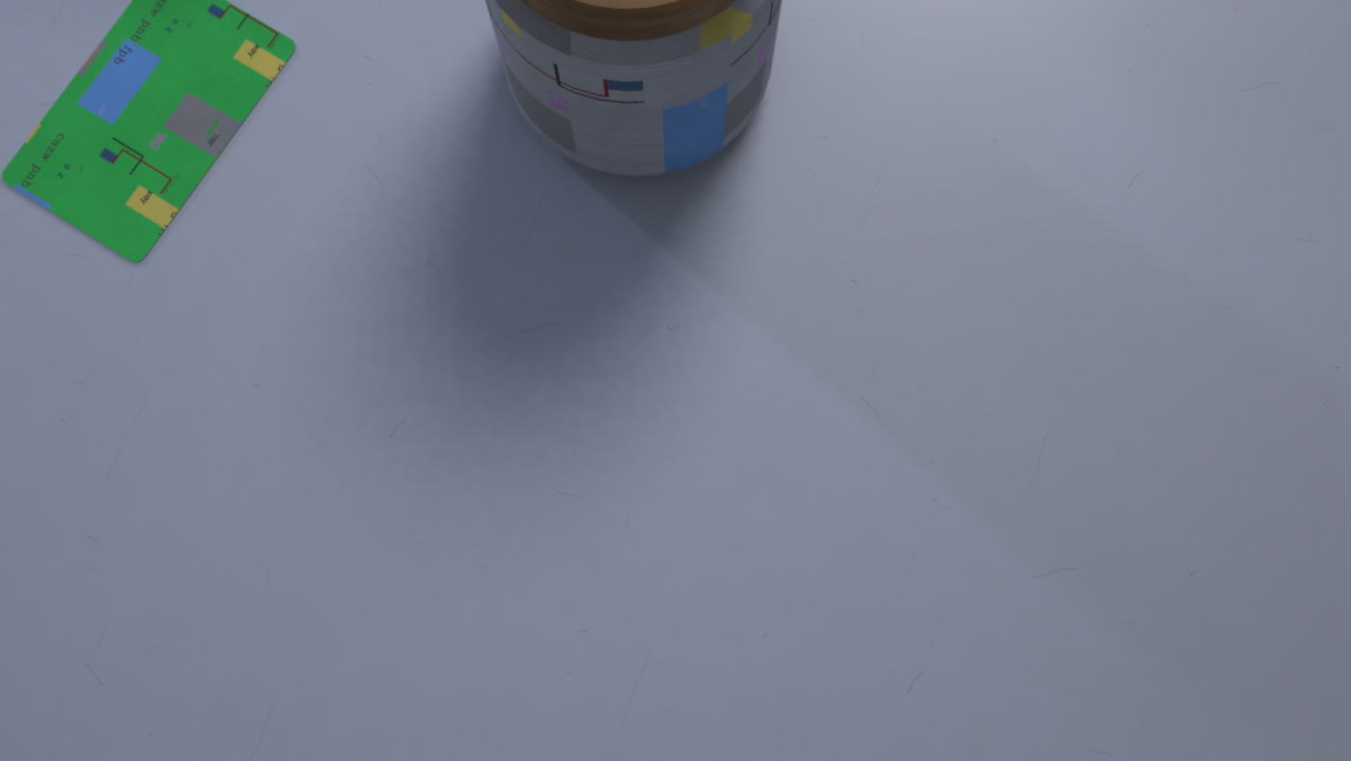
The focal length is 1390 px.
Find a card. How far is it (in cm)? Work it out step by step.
Location: (148, 118)
Edge pixels: (84, 64), (216, 160)
Apparent size = sqrt((216 - 84)^2 + (160 - 64)^2) = 163 px
Actual size: about 5.4 cm
Distance = focal length * actual size / apparent size = 1390 * 5.4 / 163 = 46.0 cm
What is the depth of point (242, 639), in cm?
40.2
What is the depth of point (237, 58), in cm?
44.0
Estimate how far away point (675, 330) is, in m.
0.422
